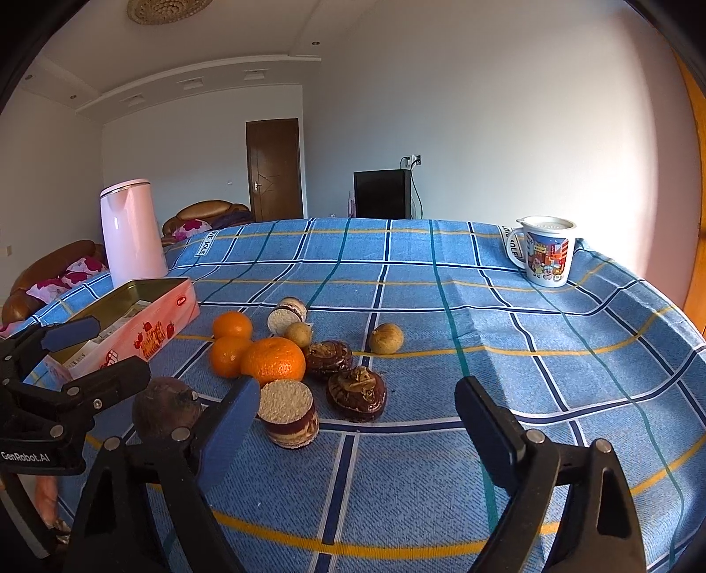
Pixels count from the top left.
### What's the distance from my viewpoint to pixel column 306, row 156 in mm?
3909

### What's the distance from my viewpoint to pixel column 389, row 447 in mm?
139

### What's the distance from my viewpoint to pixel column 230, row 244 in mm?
507

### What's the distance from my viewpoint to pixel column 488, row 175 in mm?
1150

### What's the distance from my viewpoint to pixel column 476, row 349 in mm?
212

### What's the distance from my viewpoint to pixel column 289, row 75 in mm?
2935

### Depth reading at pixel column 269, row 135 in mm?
3645

